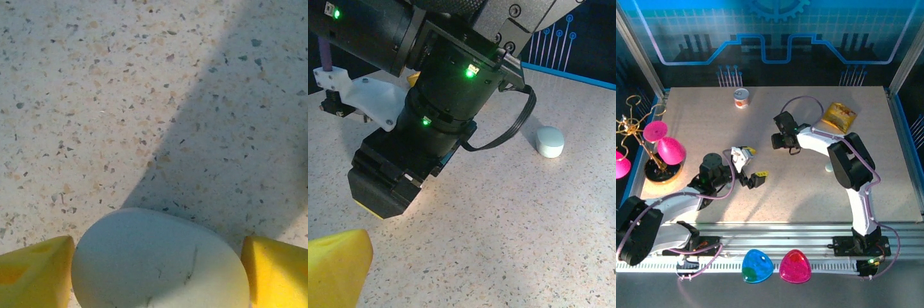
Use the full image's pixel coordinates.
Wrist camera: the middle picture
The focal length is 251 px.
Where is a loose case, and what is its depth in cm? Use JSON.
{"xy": [550, 142], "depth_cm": 37.0}
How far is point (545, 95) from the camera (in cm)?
55.6
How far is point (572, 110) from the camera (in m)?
0.509
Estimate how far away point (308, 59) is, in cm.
48.4
